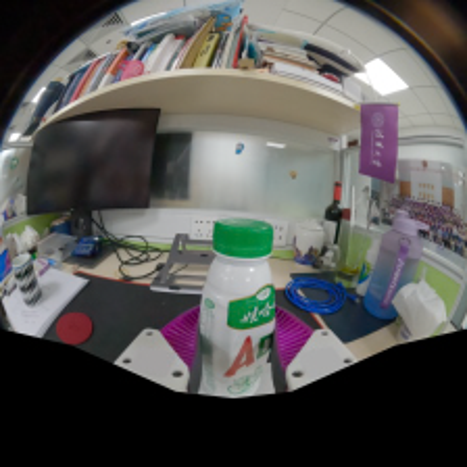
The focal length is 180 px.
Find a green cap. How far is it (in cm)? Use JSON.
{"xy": [232, 236], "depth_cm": 9.3}
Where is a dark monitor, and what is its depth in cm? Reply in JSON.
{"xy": [96, 161], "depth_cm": 39.2}
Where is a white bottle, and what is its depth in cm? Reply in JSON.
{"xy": [372, 255], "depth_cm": 34.7}
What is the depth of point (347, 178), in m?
0.54
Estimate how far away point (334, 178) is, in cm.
60.2
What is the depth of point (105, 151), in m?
0.40
